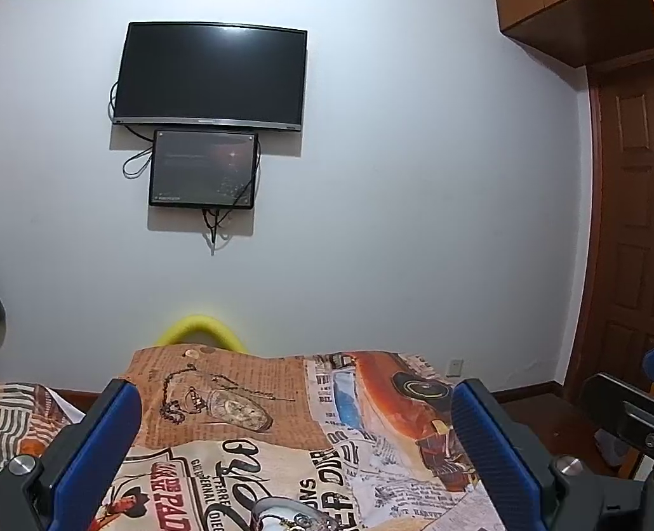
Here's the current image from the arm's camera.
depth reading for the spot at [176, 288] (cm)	147
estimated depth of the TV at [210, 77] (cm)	133
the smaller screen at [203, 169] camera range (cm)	137
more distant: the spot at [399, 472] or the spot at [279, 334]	spot at [279, 334]
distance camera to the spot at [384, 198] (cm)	166
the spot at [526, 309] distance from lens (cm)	198
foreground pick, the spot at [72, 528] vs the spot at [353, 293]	spot at [72, 528]
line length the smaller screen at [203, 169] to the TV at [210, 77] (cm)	37
